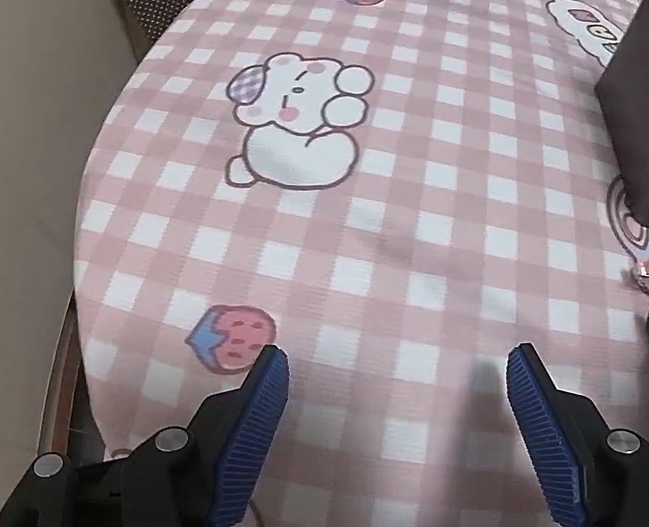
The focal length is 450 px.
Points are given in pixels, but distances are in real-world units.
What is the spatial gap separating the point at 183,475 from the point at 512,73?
217 millimetres

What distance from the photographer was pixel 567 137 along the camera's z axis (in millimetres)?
178

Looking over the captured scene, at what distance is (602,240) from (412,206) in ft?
0.26

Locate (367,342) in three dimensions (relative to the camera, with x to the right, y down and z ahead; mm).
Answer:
(13, 24, 136)

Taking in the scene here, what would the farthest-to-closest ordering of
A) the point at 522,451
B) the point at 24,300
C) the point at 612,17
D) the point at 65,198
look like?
the point at 65,198
the point at 24,300
the point at 612,17
the point at 522,451

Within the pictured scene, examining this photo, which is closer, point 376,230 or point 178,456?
point 178,456

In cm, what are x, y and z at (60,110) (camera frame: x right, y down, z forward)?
(-51.6, -27.6, 72.1)

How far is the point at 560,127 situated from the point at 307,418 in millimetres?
165

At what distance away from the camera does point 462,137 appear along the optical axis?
17.5cm

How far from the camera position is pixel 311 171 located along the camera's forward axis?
166 millimetres

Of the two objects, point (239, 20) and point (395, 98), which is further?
point (239, 20)

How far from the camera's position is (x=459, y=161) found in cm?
16.9

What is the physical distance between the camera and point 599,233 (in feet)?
0.50

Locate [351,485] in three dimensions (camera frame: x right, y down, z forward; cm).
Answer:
(0.6, 6.2, 11.6)

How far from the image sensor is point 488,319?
0.455ft

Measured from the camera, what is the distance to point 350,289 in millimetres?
144

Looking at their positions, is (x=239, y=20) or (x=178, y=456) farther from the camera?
(x=239, y=20)

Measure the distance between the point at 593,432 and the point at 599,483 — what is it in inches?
0.58

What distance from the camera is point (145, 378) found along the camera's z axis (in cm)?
13.0

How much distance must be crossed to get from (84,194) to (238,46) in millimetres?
104

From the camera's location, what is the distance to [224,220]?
156 mm

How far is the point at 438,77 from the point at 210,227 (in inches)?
4.90

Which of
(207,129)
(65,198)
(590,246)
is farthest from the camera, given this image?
(65,198)
